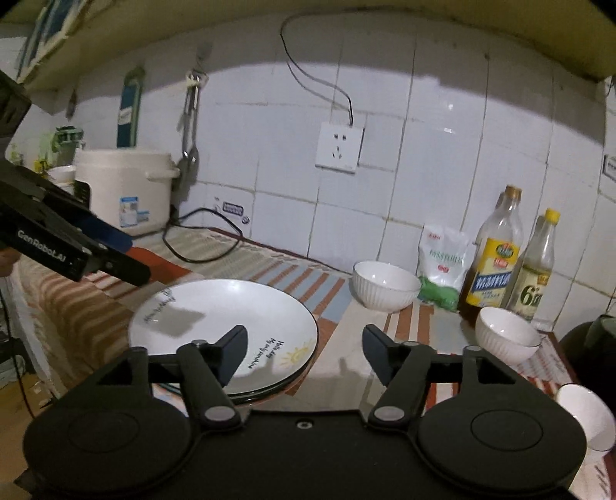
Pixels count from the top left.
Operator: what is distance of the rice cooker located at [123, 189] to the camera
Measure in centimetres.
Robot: 51.4 cm
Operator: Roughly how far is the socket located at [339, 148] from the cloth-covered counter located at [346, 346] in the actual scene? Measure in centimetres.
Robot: 38.3 cm
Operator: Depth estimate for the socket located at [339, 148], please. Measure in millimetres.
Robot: 537 mm
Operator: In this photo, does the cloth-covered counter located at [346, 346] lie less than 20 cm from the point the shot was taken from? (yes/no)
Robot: No
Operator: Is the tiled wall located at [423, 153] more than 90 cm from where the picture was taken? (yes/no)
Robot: No
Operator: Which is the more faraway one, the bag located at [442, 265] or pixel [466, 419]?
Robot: The bag located at [442, 265]
